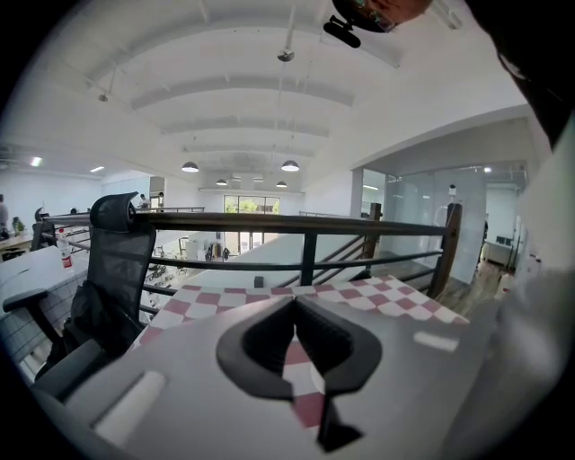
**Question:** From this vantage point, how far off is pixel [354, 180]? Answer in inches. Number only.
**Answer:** 122.5

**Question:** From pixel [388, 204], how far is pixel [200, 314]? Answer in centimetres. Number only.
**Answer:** 461.9

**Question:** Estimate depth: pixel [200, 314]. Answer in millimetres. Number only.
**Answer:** 321

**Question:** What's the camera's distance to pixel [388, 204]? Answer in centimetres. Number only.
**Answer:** 349.9

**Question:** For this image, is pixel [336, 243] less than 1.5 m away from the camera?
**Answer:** no

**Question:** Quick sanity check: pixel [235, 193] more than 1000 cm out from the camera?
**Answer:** no

